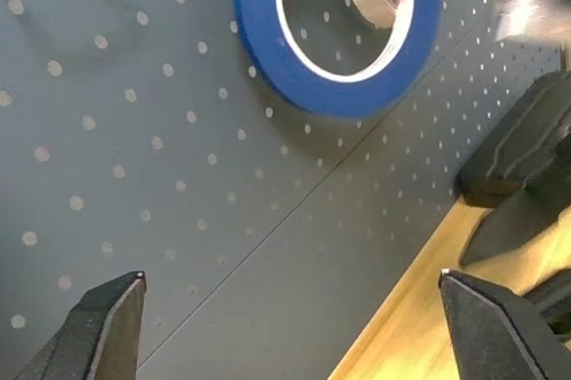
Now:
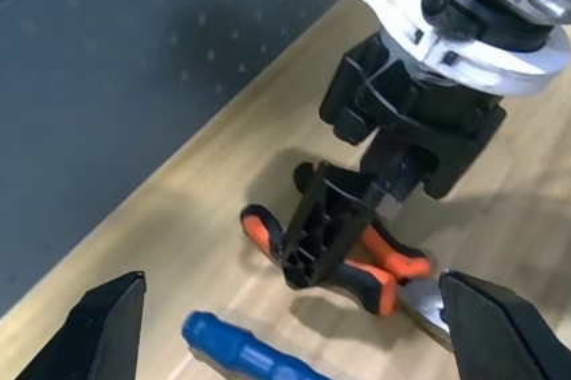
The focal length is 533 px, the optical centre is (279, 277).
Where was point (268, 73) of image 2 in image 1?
[389, 305]
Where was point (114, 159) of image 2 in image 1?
out of view
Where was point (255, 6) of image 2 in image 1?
[372, 256]
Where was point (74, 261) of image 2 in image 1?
out of view
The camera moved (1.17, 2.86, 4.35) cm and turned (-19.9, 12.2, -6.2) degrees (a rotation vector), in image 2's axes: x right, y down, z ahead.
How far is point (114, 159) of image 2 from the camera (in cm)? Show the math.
Same point in image 1: out of view, so can't triangulate
Depth ≈ 31.8 cm
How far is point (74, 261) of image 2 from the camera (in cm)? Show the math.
Same point in image 1: out of view, so can't triangulate
Depth ≈ 32.0 cm
